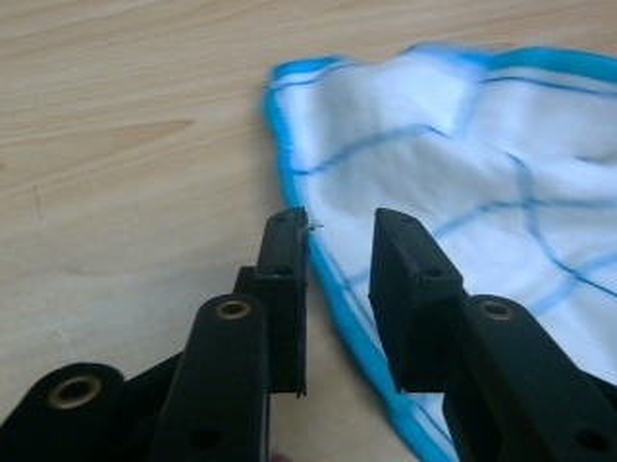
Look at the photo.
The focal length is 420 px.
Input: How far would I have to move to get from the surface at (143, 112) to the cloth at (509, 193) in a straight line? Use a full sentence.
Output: The cloth at (509, 193) lies at a distance from the surface at (143, 112) of about 15.5 cm.
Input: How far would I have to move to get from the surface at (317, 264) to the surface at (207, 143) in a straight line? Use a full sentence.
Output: The surface at (207, 143) lies at a distance from the surface at (317, 264) of about 7.0 cm.
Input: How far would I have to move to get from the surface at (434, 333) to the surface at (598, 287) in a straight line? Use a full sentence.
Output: The surface at (598, 287) lies at a distance from the surface at (434, 333) of about 12.1 cm.
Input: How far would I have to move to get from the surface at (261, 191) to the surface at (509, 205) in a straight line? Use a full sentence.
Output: The surface at (509, 205) lies at a distance from the surface at (261, 191) of about 10.0 cm.
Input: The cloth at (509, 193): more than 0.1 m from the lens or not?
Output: yes
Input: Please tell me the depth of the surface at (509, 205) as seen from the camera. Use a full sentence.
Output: The camera sees the surface at (509, 205) at a depth of 17.0 cm.
